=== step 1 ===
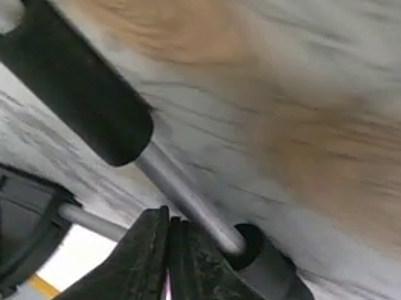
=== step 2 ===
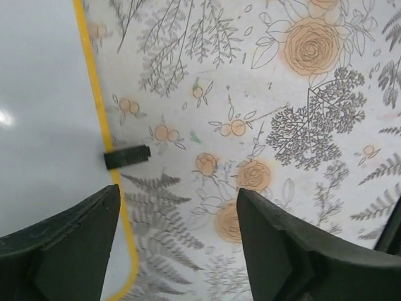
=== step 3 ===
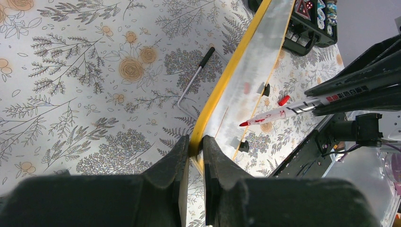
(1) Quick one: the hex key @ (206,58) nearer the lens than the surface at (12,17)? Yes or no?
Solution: no
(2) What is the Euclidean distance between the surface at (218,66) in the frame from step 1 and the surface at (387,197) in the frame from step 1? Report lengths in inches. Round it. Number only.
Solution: 1
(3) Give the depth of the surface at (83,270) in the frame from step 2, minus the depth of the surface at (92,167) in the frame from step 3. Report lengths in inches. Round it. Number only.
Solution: -8
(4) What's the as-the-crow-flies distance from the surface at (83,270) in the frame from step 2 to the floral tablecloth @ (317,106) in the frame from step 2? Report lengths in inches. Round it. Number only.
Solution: 8
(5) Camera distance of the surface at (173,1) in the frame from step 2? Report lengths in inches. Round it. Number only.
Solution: 9
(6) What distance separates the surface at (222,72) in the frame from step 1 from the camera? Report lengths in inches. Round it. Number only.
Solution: 3
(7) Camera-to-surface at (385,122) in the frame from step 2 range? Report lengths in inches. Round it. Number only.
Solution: 9
